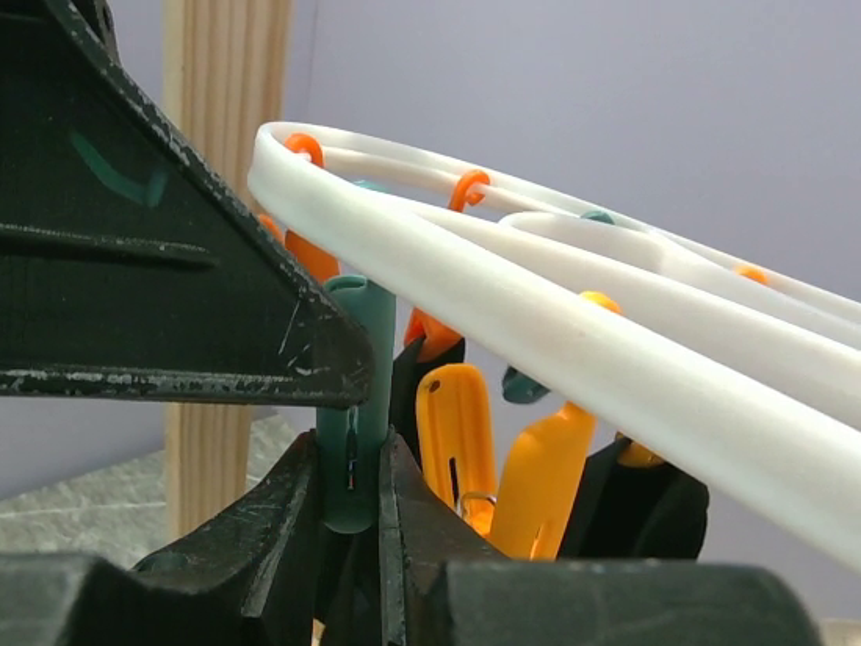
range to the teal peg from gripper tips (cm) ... 2.0
